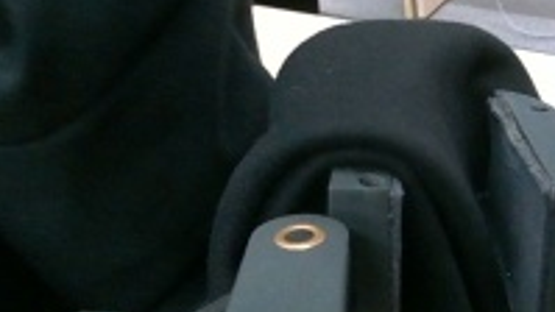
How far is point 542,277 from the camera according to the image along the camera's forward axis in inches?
2.90

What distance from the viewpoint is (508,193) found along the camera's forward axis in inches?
3.35

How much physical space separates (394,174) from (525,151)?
1.9 centimetres

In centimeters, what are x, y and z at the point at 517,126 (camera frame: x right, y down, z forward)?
(3.7, -0.4, 8.9)

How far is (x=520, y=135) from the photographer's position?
0.283 feet

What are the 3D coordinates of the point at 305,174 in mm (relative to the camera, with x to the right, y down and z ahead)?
(4, 3, 89)

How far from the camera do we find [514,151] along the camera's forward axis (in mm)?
83

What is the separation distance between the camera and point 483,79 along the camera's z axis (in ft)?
0.408

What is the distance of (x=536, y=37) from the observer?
1661 millimetres

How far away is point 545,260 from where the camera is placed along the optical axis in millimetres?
73

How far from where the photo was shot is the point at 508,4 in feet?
6.052

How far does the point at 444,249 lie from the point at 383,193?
0.049 ft

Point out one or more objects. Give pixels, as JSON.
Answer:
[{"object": "cloth", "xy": [400, 87]}]
